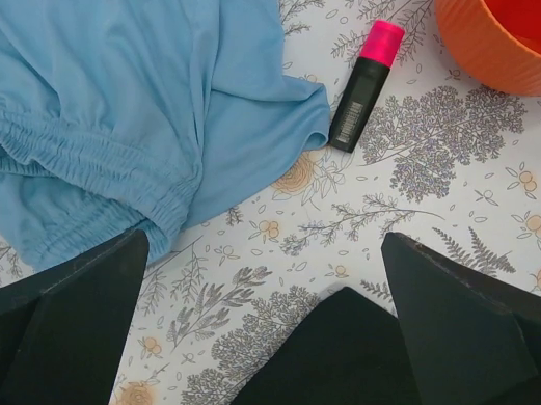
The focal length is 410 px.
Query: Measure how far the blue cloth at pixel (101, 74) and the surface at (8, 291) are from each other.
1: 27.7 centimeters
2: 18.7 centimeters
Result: 1
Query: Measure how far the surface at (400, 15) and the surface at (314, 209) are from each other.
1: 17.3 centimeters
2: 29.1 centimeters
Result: 1
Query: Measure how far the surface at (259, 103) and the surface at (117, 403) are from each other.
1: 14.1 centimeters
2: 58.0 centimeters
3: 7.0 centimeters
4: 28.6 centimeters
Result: 4
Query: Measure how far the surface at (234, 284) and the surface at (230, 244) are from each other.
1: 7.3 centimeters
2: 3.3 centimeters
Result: 2
